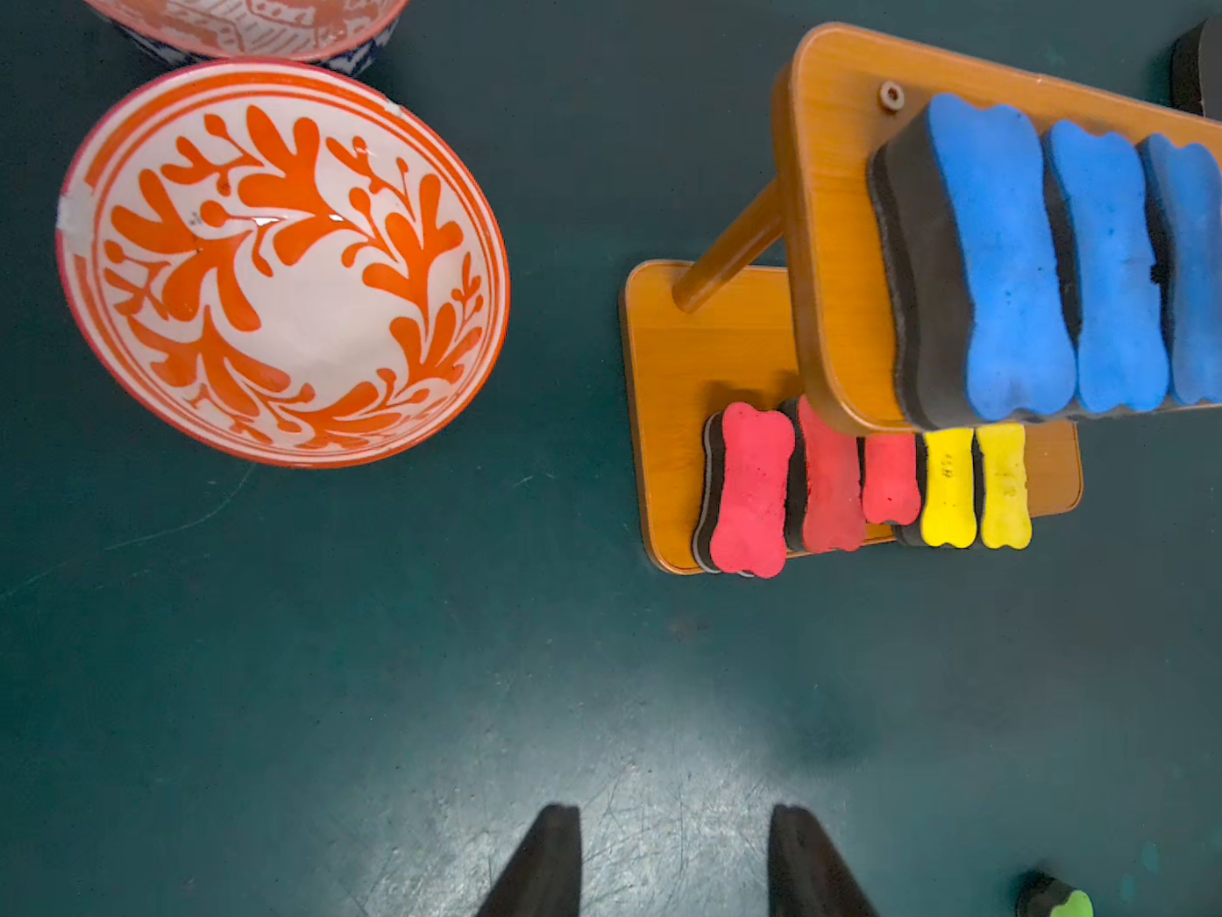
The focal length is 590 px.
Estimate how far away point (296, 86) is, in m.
0.178
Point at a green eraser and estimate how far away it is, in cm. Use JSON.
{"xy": [1057, 914], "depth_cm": 32.5}
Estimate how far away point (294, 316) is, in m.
0.210
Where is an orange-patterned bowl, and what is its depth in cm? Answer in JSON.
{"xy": [286, 279], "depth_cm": 20.8}
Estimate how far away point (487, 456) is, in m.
0.246
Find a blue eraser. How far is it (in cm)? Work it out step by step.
Pixel: (1186, 181)
Edges: (1180, 148), (1211, 402)
Size in pixels = sqrt((1211 - 1180)**2 + (402 - 148)**2) = 256 px
Physical size ~ 6.7 cm
Depth = focal length * physical size / size in pixels = 590 * 6.7 / 256 = 15.4 cm
